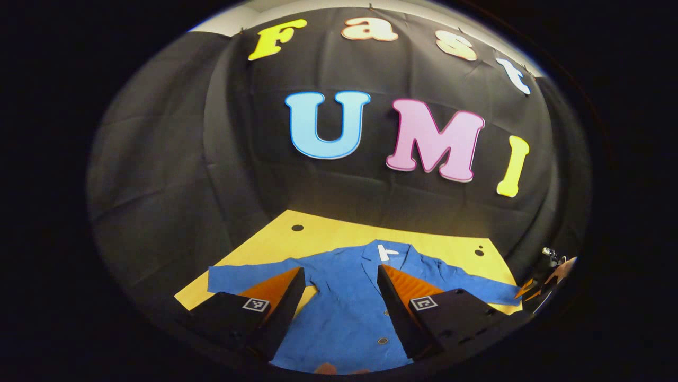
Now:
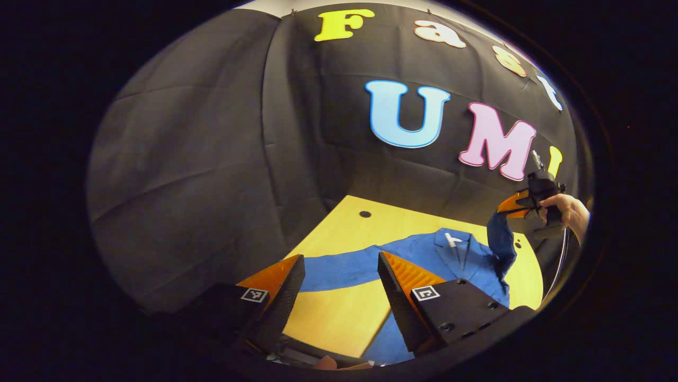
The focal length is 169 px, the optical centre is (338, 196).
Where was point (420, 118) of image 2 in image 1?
[339, 126]
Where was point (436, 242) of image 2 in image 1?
[364, 255]
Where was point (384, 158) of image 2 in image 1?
[309, 171]
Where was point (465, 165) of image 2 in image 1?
[395, 171]
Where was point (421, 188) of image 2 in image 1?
[352, 198]
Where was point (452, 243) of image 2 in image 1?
[385, 255]
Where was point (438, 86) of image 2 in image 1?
[358, 89]
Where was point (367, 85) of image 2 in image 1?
[287, 99]
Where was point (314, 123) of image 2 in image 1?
[249, 143]
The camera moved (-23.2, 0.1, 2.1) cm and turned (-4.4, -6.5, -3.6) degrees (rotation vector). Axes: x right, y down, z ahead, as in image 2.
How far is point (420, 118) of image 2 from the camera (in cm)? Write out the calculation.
Same point in image 1: (339, 126)
Lens distortion: too large to triangulate
Estimated depth ≈ 54.7 cm
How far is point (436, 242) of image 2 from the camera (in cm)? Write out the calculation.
Same point in image 1: (364, 255)
Lens distortion: too large to triangulate
Estimated depth ≈ 53.3 cm
